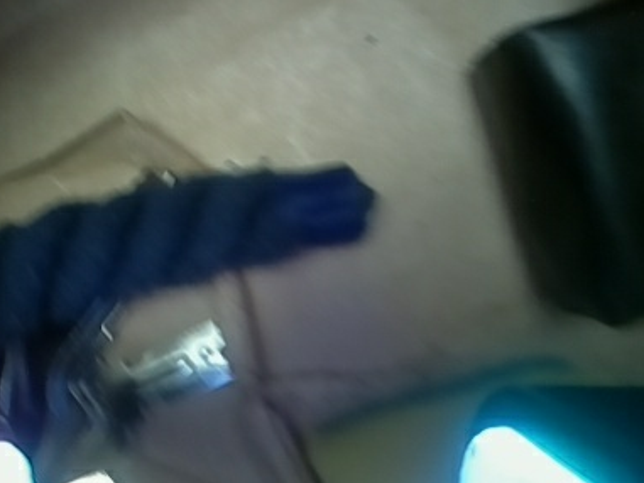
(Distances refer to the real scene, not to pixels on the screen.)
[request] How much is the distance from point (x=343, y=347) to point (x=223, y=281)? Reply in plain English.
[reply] Close to 1.0 inches.
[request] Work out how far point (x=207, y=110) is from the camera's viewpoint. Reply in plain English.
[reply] Approximately 4.0 inches.
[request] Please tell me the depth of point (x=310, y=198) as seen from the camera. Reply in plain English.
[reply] Around 3.9 inches.
